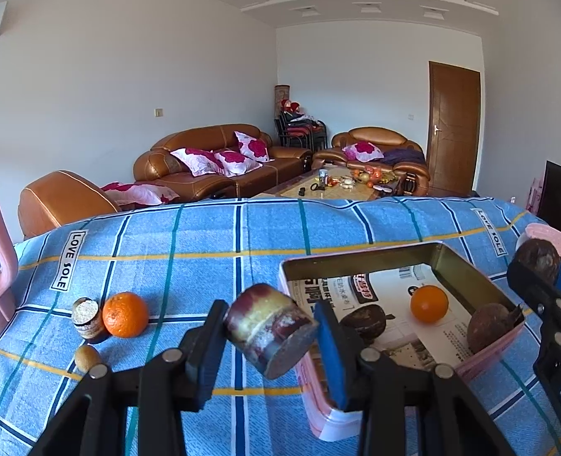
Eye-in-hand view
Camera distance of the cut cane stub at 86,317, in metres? 0.171 m.
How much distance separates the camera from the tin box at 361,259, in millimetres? 251 mm.
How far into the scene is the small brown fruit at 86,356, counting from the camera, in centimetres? 14.2 cm.
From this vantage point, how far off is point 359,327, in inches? 7.0 in.
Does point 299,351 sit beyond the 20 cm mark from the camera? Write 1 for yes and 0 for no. 0
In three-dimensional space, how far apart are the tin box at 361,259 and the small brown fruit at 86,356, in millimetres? 274 mm.
